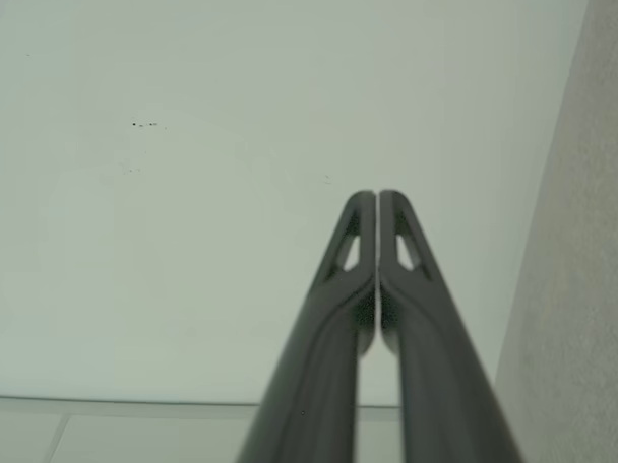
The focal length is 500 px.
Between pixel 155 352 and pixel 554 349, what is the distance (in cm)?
74.7

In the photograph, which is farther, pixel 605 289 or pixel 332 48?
pixel 332 48

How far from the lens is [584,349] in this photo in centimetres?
32.0

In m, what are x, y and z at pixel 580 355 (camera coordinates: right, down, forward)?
(0.185, 0.086, 0.328)

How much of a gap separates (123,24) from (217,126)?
0.169 m

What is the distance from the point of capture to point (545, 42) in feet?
1.791

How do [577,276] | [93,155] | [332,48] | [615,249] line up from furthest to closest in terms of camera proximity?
[93,155] > [332,48] > [577,276] > [615,249]

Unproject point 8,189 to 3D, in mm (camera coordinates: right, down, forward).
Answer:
(-457, -67, 809)

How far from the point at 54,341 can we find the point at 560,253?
0.944 meters

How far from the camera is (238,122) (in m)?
0.687

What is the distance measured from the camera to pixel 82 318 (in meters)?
0.973

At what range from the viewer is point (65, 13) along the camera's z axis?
0.625 metres

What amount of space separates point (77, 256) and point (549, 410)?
76.2 cm

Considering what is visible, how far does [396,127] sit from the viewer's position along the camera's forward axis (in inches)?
25.87

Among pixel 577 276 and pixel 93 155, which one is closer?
pixel 577 276

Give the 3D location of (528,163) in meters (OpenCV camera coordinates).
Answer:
(0.307, -0.094, 0.663)

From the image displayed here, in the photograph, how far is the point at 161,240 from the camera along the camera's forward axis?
0.834 m

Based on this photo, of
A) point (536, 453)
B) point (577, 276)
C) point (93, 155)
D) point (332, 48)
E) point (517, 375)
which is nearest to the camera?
point (577, 276)

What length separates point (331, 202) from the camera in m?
0.748

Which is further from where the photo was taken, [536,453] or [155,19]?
[155,19]

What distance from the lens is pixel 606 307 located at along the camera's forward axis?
286 millimetres

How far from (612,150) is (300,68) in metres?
0.432

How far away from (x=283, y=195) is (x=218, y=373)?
385 millimetres
